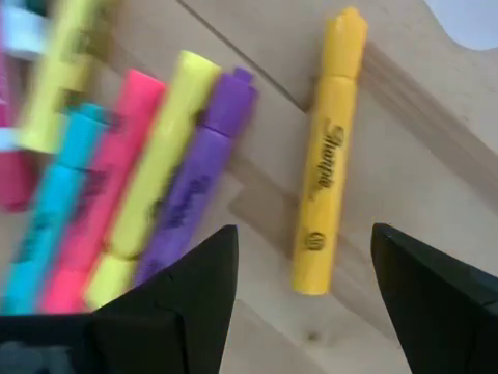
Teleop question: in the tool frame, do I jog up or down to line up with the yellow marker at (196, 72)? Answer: up
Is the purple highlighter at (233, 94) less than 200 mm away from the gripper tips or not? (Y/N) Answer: Y
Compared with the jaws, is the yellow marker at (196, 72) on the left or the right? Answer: left
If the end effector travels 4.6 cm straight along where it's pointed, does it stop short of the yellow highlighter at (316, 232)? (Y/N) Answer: N
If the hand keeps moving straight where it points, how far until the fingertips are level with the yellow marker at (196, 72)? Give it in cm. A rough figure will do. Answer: 5
